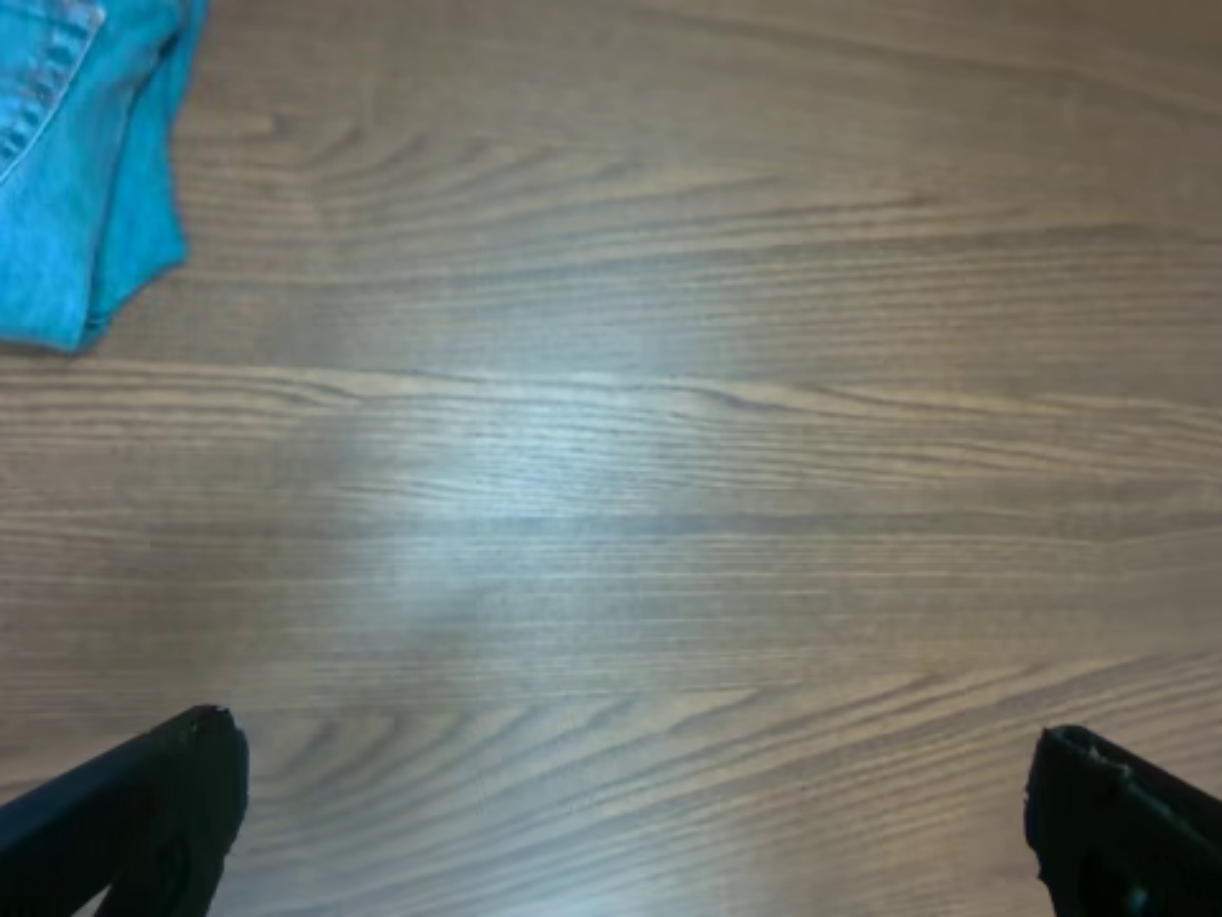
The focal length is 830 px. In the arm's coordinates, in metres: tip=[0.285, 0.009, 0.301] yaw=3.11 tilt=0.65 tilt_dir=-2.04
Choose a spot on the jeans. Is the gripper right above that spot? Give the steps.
Jeans: at (3, 100)
Spot straight below the gripper: (436, 605)
Error right in the image: about -0.174 m
Error up in the image: about 0.196 m
Image right, in the arm's axes = (cos(yaw), sin(yaw)) = (cos(3.11), sin(3.11)) = (-1.000, 0.032)
Image up, in the arm's axes = (-sin(yaw), cos(yaw)) = (-0.032, -1.000)
Move = error right * image right + error up * image up = -0.174 * (-1.000, 0.032) + 0.196 * (-0.032, -1.000) = (0.168, -0.202) m
Target = tip + move = (0.285, 0.009) + (0.168, -0.202) = (0.453, -0.193) m
Distance to move = sqrt(0.168^2 + (-0.202)^2) = 0.263 m
Lined up (within 0.02 m)? 0.263 >= 0.02, so no
